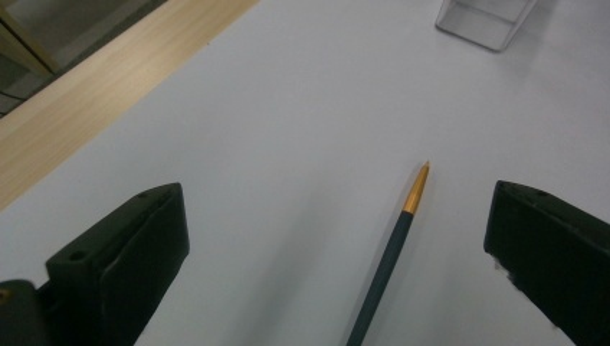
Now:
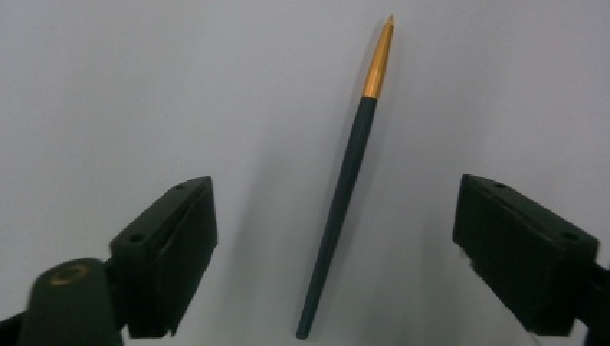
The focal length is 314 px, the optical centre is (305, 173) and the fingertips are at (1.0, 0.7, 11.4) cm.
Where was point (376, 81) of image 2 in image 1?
[414, 201]
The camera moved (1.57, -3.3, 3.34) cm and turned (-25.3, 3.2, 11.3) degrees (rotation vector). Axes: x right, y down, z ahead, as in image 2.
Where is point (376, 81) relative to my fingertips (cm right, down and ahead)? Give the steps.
In image 1: (414, 201)
Lens distortion: small
Corrected for the turn = (414, 201) rotated by (25.3, -3.2, -11.3) degrees = (391, 37)
Shift in y = 37 - 81 = -44 px
Pixels from centre = 37 - 173 = -136 px
Depth = (focal length * move down - pixels from centre * move ahead) / shift = (314 * (-3.3) - (-136) * 3.34) / (-44) = (-1036.2 - (-454.24)) / (-44) = -581.96 / (-44) = 13.2 cm
Right of the camera = (x - centre x) * depth / focal length = (376 - 305) * 13.2 / 314 = 3.0 cm
Down from the camera = (y - centre y) * depth / focal length = (81 - 173) * 13.2 / 314 = -3.9 cm
Offset = (right, down, depth) - fingertips = (3.0, -3.9, 13.2) - (1.0, 0.7, 11.4) = (2.0, -4.6, 1.8) cm
Between the fingers? no
